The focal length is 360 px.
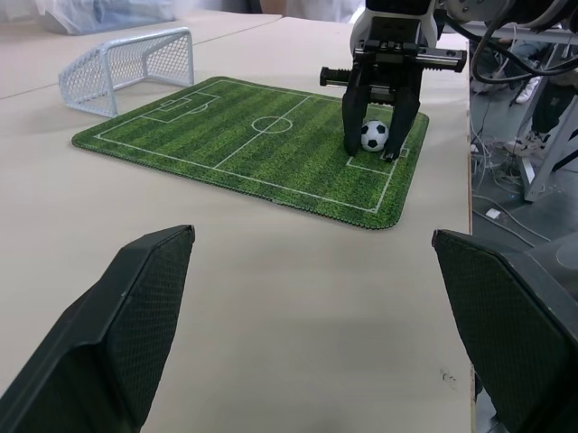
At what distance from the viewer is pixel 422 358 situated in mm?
122

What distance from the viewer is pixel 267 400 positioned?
109 mm

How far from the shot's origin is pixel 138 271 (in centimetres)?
7.1

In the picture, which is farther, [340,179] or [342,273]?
[340,179]

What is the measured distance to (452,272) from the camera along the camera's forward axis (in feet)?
0.314

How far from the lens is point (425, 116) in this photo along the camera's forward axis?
0.318 m

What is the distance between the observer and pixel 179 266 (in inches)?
3.71

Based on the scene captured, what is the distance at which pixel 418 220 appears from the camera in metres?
0.190

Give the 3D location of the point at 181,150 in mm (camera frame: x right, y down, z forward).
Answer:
(-74, -47, 247)

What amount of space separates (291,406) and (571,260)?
0.446m

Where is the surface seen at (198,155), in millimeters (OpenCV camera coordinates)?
(-61, -42, 242)

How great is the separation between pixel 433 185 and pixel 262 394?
6.49 inches

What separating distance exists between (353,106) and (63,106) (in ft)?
0.859

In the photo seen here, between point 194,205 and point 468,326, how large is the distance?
0.149 m

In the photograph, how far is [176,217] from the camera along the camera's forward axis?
186 millimetres

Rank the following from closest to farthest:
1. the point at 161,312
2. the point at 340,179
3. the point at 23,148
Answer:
the point at 161,312 < the point at 340,179 < the point at 23,148

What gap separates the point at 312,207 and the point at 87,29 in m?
0.617

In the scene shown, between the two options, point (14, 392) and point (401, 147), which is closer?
point (14, 392)

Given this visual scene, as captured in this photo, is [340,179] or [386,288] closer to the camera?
[386,288]

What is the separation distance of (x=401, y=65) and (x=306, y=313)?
0.201 metres

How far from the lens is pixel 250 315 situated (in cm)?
13.6

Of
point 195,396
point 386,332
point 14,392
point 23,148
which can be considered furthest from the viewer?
point 23,148

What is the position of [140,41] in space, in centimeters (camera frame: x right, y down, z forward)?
(-12.3, -14.6, 29.4)
